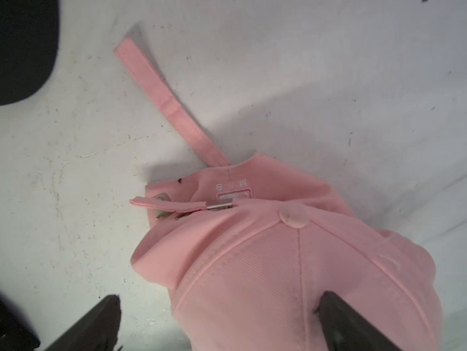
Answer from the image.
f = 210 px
If the image were rotated by two quarter turns, would the pink strap located at x=128, y=52 sit on the left or right? Answer: Right.
Suppose you stand behind the camera facing the same way. Which shoulder, left or right, is the pink strap located at x=128, y=52 farther from? Answer: Right.
